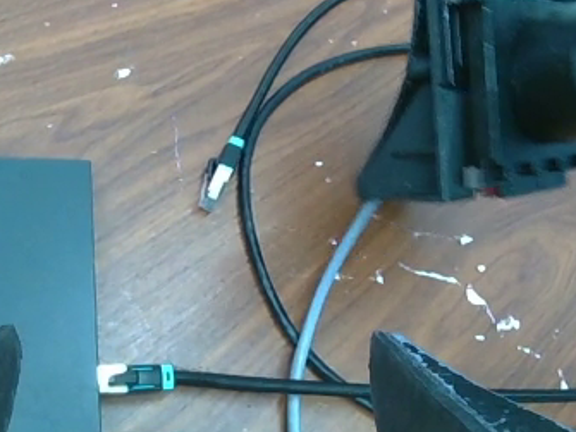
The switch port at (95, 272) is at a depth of 288 mm.
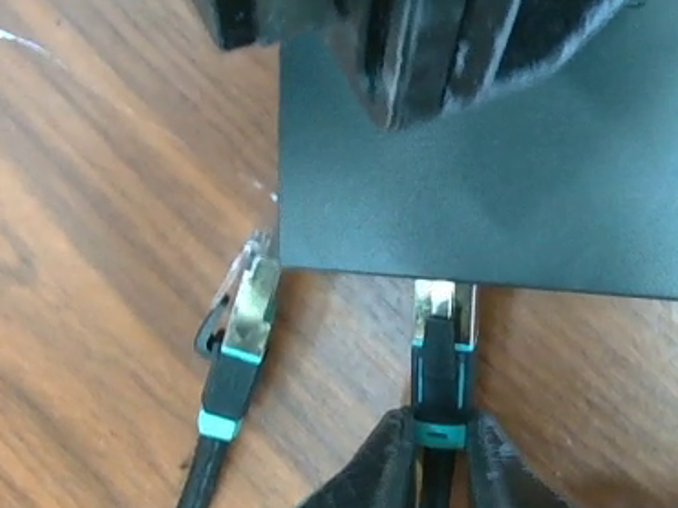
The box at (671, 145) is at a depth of 105 mm.
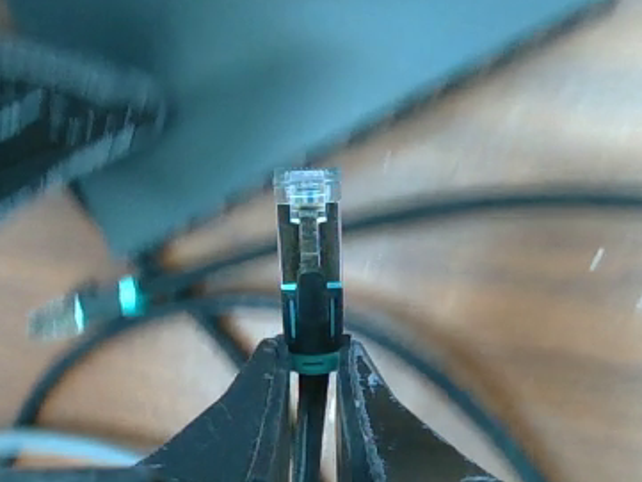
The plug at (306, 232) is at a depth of 130 mm.
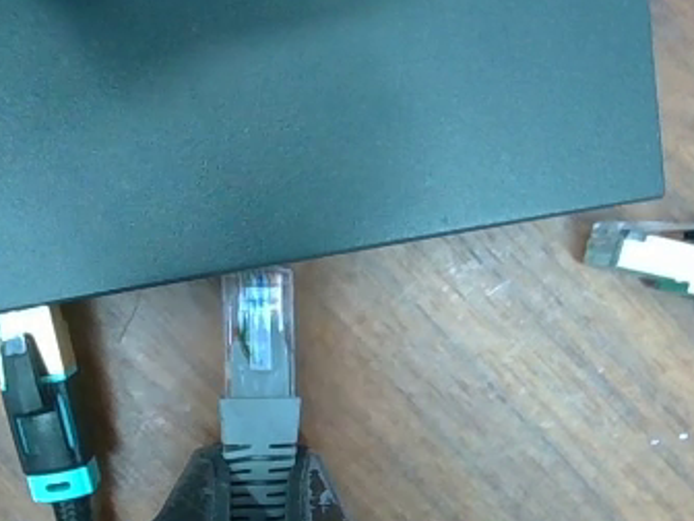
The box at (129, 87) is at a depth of 115 mm.
